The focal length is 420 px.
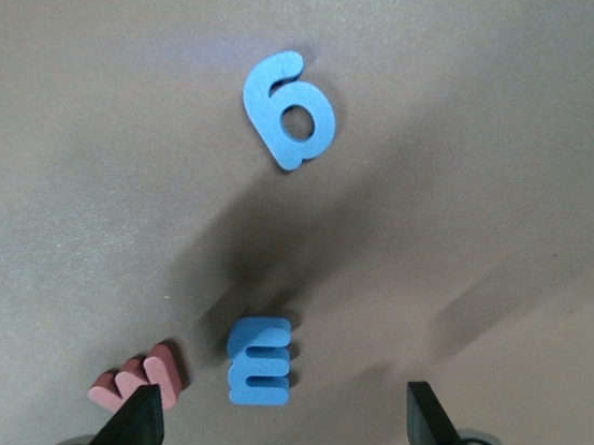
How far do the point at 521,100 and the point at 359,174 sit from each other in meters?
0.058

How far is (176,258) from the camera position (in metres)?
0.153

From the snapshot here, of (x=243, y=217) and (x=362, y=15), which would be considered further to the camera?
(x=243, y=217)

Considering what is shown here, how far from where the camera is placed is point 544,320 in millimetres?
158

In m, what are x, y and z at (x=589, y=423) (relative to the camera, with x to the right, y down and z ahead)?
(0.129, 0.089, 0.174)

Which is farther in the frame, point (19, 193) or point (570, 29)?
point (19, 193)

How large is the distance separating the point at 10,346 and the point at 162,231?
0.271 ft

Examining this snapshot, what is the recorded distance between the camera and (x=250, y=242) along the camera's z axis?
0.495 ft

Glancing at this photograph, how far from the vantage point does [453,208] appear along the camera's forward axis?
0.145 metres

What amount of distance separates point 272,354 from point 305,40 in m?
0.113

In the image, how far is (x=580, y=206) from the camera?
14.4cm

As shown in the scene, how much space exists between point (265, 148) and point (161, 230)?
48 mm

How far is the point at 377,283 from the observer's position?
0.155m

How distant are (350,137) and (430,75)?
0.032m

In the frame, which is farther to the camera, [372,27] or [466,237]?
[466,237]

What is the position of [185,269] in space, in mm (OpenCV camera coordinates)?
(-41, 18, 155)

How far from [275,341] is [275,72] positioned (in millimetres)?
95

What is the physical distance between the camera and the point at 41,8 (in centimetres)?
12.9

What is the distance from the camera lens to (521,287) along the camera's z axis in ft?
0.506

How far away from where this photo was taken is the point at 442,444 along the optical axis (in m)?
0.109

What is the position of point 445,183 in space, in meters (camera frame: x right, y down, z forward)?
(0.051, -0.013, 0.142)
